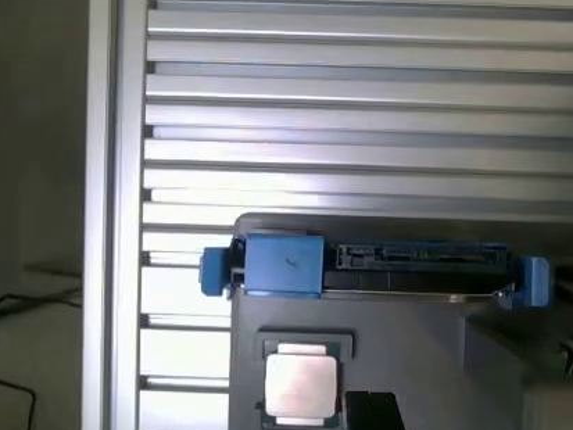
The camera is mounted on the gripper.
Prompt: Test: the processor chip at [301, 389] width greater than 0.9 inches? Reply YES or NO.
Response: YES

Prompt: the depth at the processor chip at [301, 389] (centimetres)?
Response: 32 centimetres

